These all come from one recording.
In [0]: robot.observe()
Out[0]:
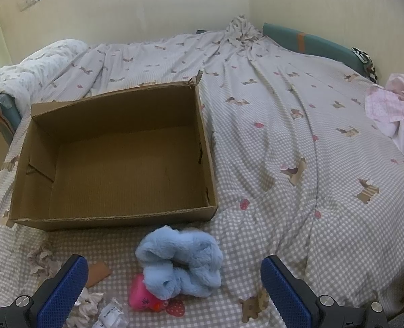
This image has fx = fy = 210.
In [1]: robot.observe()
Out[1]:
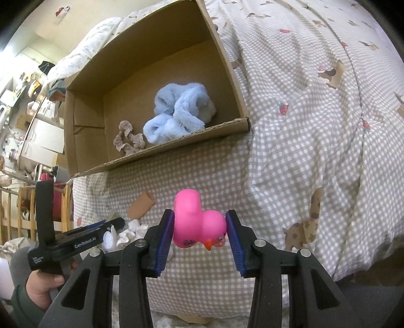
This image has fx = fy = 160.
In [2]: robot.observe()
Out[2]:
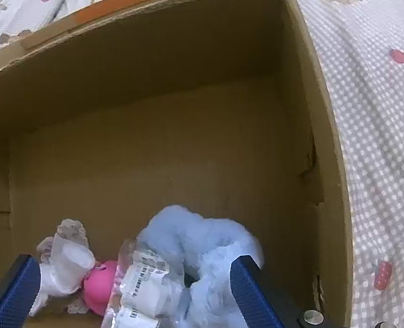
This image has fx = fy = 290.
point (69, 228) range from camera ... 21.3 cm.
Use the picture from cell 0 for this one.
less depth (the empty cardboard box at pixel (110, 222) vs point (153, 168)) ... The empty cardboard box at pixel (110, 222).
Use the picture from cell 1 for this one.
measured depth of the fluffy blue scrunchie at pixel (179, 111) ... 14.9 cm.
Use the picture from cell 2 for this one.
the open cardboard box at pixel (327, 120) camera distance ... 10.5 cm.
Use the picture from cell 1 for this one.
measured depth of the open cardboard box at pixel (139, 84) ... 23.9 cm.
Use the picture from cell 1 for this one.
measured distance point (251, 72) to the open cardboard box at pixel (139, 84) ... 20.0 cm.
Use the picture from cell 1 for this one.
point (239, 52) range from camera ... 20.4 cm.
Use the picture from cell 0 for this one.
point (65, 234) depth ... 25.0 cm.
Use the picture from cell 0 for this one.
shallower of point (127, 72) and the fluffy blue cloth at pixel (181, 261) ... The fluffy blue cloth at pixel (181, 261).
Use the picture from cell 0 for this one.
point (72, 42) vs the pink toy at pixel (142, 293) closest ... The pink toy at pixel (142, 293).
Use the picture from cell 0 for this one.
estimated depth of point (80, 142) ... 35.5 cm.
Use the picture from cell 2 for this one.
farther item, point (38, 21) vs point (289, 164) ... Point (38, 21).
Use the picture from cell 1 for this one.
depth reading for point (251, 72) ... 18.7 cm.
